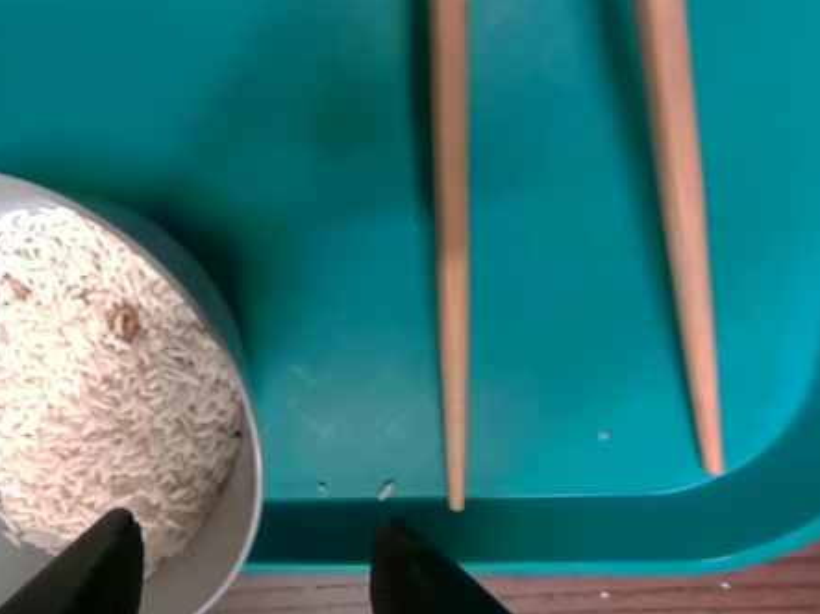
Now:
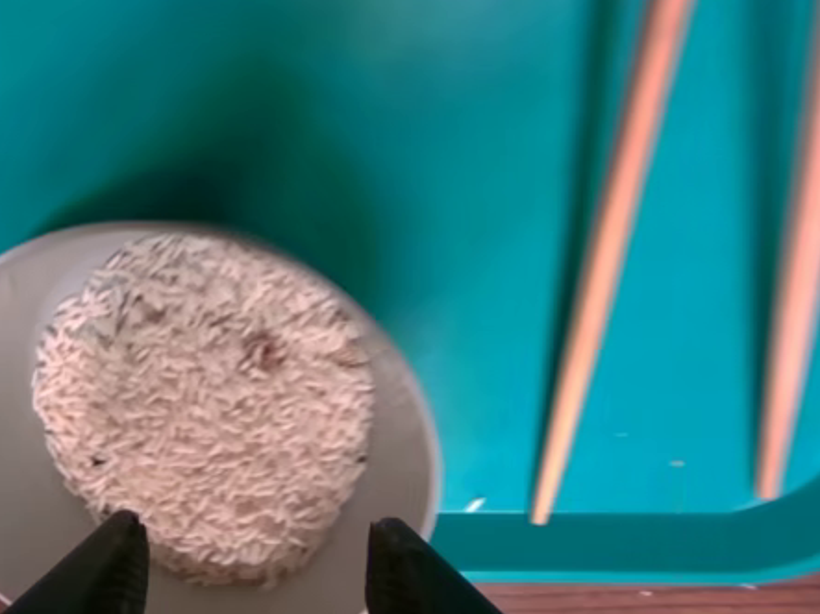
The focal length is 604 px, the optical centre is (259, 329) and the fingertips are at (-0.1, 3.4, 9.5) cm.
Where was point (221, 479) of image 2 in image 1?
[95, 459]
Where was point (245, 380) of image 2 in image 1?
[110, 352]
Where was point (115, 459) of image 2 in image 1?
out of view
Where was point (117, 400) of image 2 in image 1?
out of view
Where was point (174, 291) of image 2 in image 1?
[38, 265]
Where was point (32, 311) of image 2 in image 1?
out of view
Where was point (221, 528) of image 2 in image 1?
[99, 511]
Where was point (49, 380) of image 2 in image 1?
out of view
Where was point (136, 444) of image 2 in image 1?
[15, 426]
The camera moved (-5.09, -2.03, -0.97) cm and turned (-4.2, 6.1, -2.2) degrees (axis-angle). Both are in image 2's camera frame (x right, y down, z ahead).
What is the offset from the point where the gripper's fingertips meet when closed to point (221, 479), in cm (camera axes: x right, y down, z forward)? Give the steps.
Match in image 1: (95, 459)
Lens distortion: small
Corrected for the turn = (95, 459) rotated by (4.2, -6.1, 2.2) degrees = (22, 409)
Shift in x = 22 − 221 = -199 px
Pixels from centre = 22 − 259 = -237 px
Depth = (focal length × move right − pixels from centre × move ahead) ÷ shift = (604 × (-5.09) − (-237) × (-0.97)) ÷ (-199) = (-3074.36 − 229.89) ÷ (-199) = -3304.25 ÷ (-199) = 16.6 cm
Right of the camera = (x − centre x) × depth ÷ focal length = (221 − 259) × 16.6 ÷ 604 = -1.0 cm
Down from the camera = (y − centre y) × depth ÷ focal length = (479 − 329) × 16.6 ÷ 604 = 4.1 cm
Offset = (right, down, depth) − fingertips = (-1.0, 4.1, 16.6) − (-0.1, 3.4, 9.5) = (-0.9, 0.7, 7.1) cm
Would the fingertips close on that exact spot? no
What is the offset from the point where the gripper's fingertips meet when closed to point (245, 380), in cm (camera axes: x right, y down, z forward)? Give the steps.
Match in image 1: (110, 352)
Lens distortion: small
Corrected for the turn = (110, 352) rotated by (4.2, -6.1, 2.2) degrees = (40, 301)
Shift in x = 40 − 245 = -205 px
Pixels from centre = 40 − 259 = -219 px
Depth = (focal length × move right − pixels from centre × move ahead) ÷ shift = (604 × (-5.09) − (-219) × (-0.97)) ÷ (-205) = (-3074.36 − 212.43) ÷ (-205) = -3286.79 ÷ (-205) = 16.0 cm
Right of the camera = (x − centre x) × depth ÷ focal length = (245 − 259) × 16.0 ÷ 604 = -0.4 cm
Down from the camera = (y − centre y) × depth ÷ focal length = (380 − 329) × 16.0 ÷ 604 = 1.4 cm
Offset = (right, down, depth) − fingertips = (-0.4, 1.4, 16.0) − (-0.1, 3.4, 9.5) = (-0.3, -2.0, 6.5) cm
Would the fingertips close on that exact spot? no
